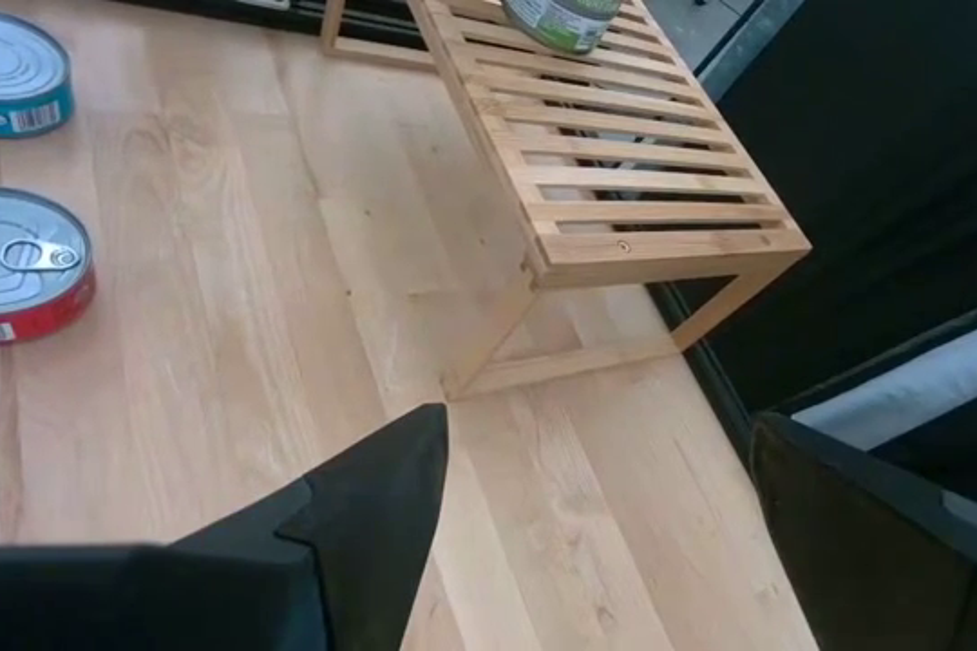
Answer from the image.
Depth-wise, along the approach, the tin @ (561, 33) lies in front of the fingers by 37.1 cm.
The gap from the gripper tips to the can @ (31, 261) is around 36.6 cm.
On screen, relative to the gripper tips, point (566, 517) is lower.
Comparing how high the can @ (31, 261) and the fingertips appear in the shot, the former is higher.
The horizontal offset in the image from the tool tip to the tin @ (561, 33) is 0.5 cm left.
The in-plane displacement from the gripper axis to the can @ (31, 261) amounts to 29.7 cm left and 2.1 cm down.
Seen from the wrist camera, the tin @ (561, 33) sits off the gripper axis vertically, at 10.7 cm up.
